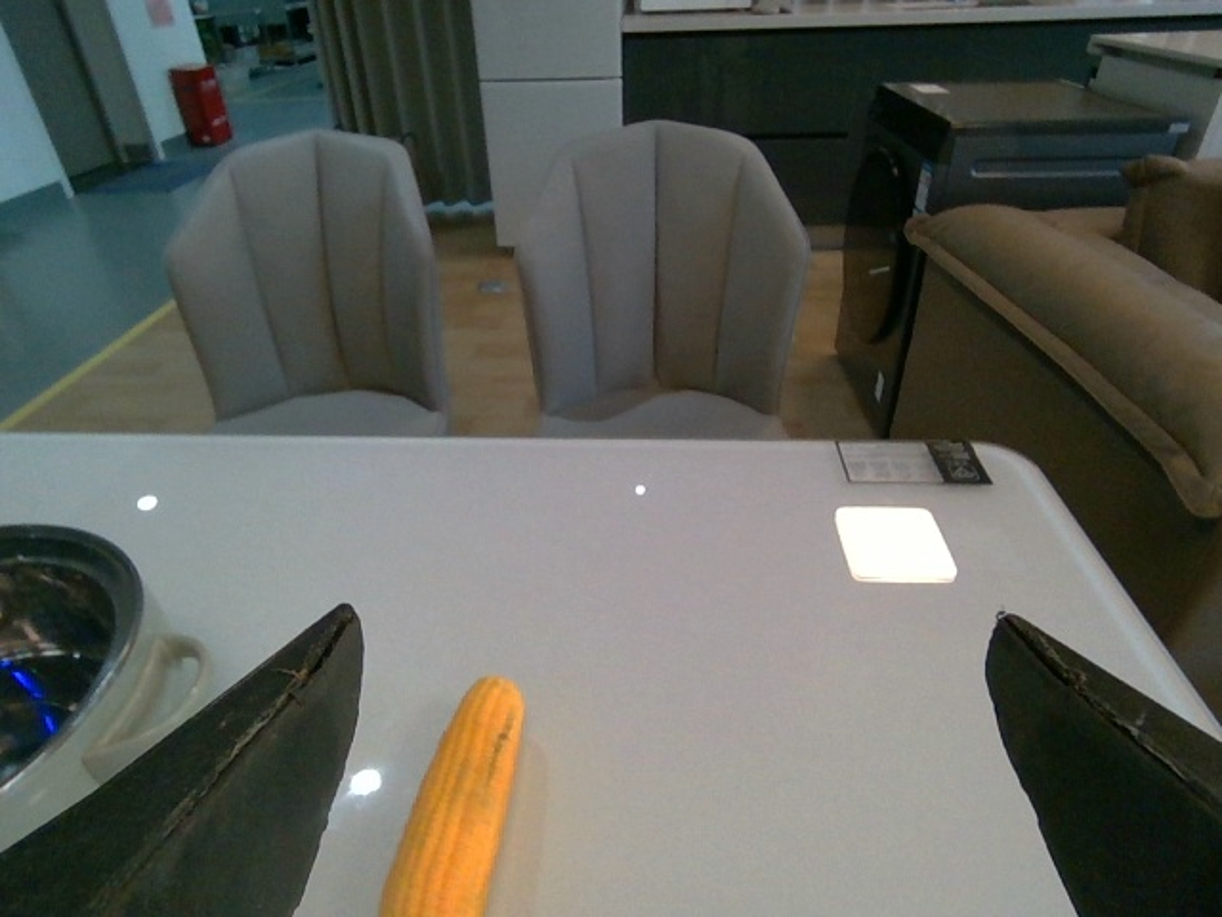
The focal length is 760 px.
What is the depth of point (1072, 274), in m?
1.233
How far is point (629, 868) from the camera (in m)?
0.414
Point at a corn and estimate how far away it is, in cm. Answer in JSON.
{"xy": [443, 864], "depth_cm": 35.6}
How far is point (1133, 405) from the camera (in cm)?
103.0
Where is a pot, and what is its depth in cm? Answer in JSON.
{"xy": [100, 682], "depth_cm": 35.7}
